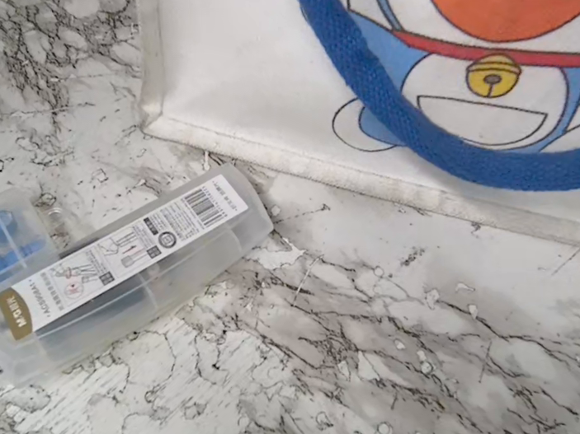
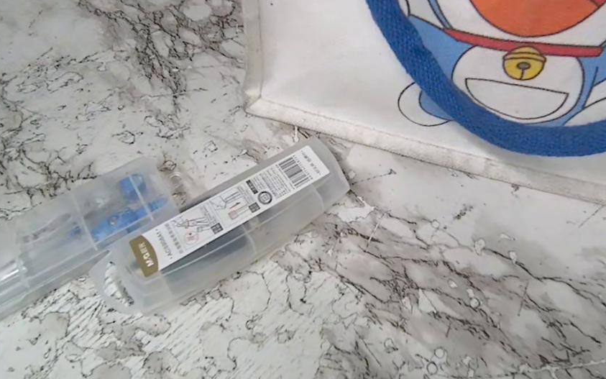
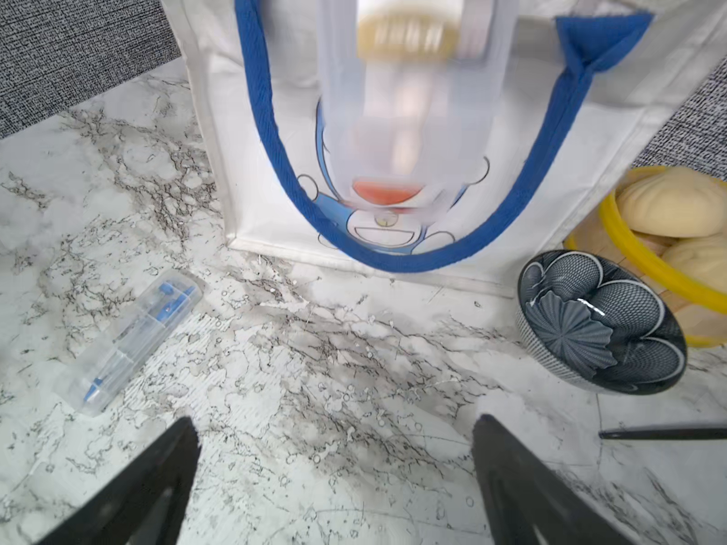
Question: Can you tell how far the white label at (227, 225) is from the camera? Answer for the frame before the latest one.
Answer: 0.263 m

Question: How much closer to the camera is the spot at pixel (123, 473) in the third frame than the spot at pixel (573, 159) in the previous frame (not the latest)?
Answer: 0.202 m

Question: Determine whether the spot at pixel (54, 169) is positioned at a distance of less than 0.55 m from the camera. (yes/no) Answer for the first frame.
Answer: yes

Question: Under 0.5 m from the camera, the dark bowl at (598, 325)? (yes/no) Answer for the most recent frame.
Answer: yes

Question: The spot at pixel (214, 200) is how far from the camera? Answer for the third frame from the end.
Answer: 0.261 m

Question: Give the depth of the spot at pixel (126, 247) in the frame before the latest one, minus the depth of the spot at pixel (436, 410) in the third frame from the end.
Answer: 0.034 m

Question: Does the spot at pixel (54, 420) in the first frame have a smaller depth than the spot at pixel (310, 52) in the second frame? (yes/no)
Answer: yes

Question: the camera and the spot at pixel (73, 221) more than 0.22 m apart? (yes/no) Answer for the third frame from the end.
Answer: yes

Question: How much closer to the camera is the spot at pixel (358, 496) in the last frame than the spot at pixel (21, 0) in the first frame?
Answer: 0.150 m

